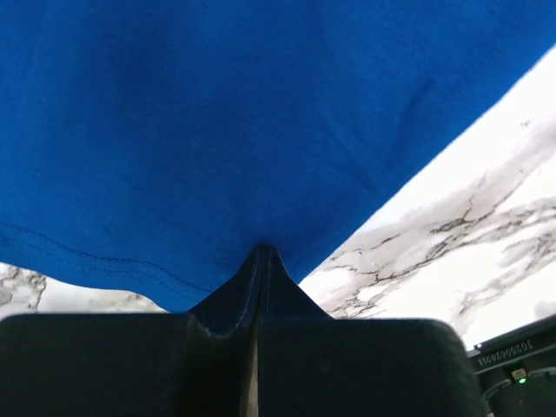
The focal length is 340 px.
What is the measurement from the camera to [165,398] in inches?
1.29

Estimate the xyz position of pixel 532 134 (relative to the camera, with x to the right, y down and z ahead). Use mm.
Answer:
(84, -26, 112)

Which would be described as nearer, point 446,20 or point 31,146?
point 446,20

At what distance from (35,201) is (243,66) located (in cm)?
9.6

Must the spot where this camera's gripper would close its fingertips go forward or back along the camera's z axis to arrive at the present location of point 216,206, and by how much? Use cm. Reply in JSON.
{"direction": "back", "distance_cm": 1.9}

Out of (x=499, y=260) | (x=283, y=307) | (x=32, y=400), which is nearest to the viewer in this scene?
(x=32, y=400)

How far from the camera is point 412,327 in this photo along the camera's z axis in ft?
0.106

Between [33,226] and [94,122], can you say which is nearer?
[94,122]

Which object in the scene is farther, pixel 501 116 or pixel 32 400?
pixel 501 116

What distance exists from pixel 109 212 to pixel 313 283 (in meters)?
0.096

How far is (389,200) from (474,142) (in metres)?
0.035

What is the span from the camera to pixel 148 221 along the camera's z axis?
0.446 feet

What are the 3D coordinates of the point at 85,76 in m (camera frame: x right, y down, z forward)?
(-0.058, -0.040, 0.100)

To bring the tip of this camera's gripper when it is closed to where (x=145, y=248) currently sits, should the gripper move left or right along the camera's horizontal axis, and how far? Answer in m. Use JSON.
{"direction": "left", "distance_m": 0.052}

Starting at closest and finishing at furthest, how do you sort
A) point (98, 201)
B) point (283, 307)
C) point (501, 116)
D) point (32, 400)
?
point (32, 400) → point (283, 307) → point (501, 116) → point (98, 201)

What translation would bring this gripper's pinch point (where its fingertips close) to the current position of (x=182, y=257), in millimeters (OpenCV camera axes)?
(-36, 1, 0)

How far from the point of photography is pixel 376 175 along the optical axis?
121 millimetres

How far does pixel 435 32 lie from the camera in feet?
0.301

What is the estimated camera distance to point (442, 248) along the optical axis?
0.149 metres

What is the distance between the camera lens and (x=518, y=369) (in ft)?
0.660

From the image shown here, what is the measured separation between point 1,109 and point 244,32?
8.1 cm

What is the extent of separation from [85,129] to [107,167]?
0.048 ft

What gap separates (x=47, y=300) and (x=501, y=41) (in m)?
0.221

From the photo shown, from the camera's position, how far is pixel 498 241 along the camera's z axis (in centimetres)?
14.6

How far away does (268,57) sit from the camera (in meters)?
0.097

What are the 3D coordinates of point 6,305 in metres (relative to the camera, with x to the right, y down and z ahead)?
(-0.146, 0.049, 0.179)

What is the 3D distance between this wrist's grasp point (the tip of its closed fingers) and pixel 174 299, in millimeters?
52
